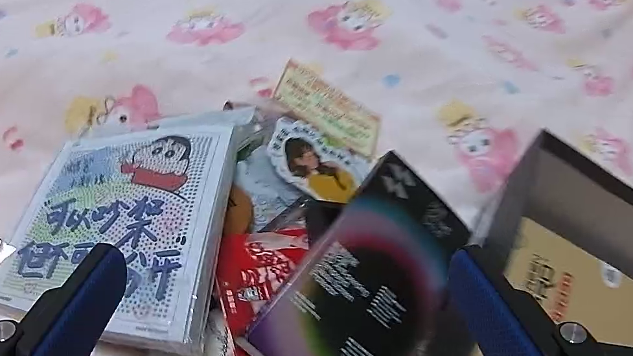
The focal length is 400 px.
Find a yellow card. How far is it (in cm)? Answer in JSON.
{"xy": [331, 104], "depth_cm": 36.3}
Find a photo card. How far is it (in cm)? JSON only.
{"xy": [318, 168], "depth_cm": 32.2}
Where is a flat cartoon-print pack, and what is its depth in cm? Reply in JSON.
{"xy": [124, 233], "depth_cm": 23.4}
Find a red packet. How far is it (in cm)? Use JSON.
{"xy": [253, 272], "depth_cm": 25.6}
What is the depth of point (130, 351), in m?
0.210
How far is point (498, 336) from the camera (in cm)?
7.5
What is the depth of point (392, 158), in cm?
29.9
